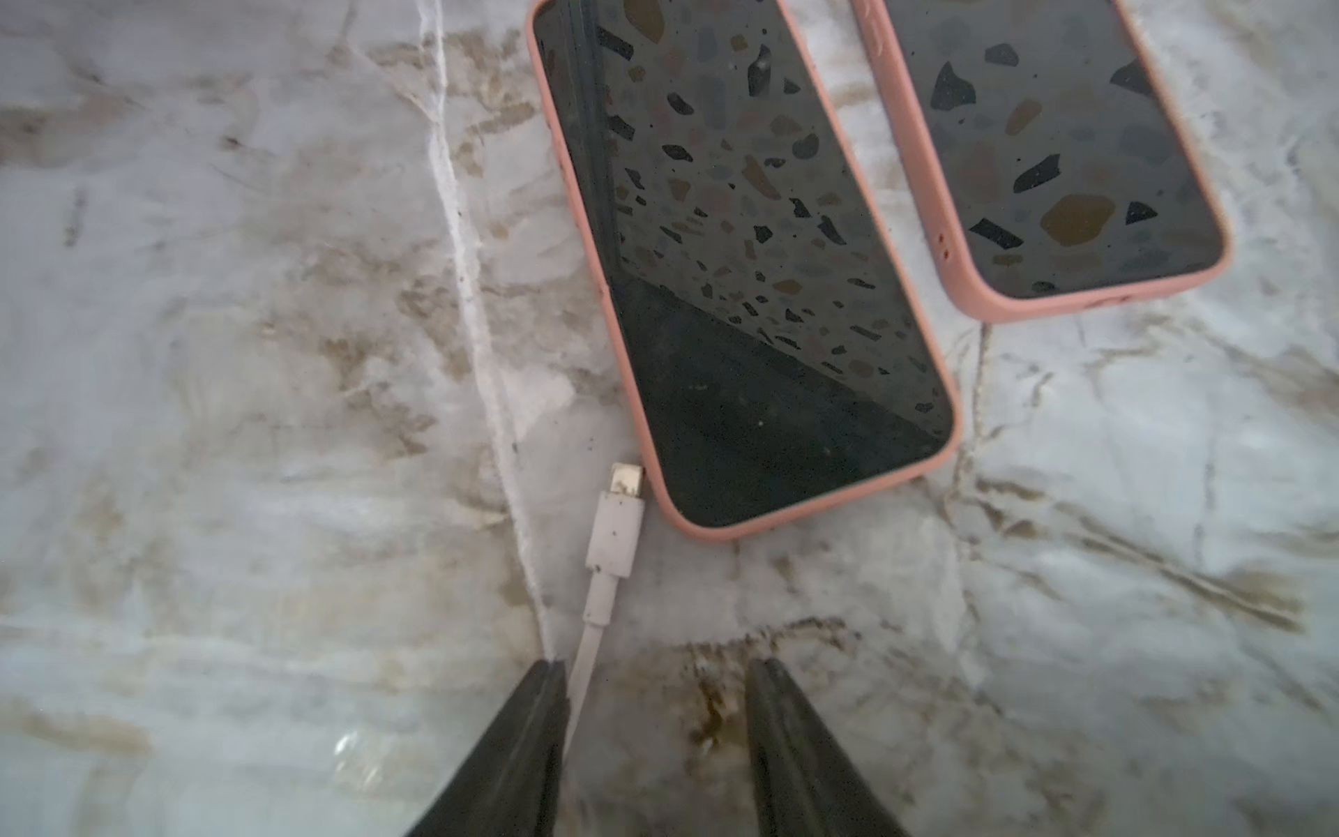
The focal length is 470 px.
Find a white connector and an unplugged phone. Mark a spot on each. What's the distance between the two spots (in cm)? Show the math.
White connector: at (616, 530), depth ≈ 10.8 cm
Unplugged phone: at (788, 385), depth ≈ 10.9 cm
Offset in the image plane ≈ 5.1 cm
Depth offset = 10.9 - 10.8 = 0.1 cm
Distance = sqrt(offset in the image plane^2 + depth offset^2) = sqrt(5.1^2 + 0.1^2) = 5.1 cm
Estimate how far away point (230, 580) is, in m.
0.105
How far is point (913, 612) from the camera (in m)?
0.108
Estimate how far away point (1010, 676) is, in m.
0.105
